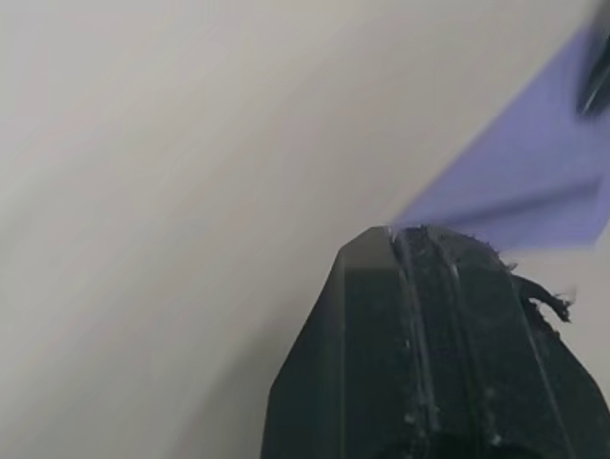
Q1. How much distance separates the camera from the surface at (x=482, y=374) in m? Digits only.
A1. 0.060

Q2. So how far away from us is the surface at (x=438, y=335) in this picture in m? Digits only.
A2. 0.064

Q3. How far apart are the surface at (x=438, y=335) and the surface at (x=412, y=290) in real space, point to point in m? Digits only.
A3. 0.006

Q4. What's the depth to the surface at (x=393, y=237) in m? Digits only.
A4. 0.082

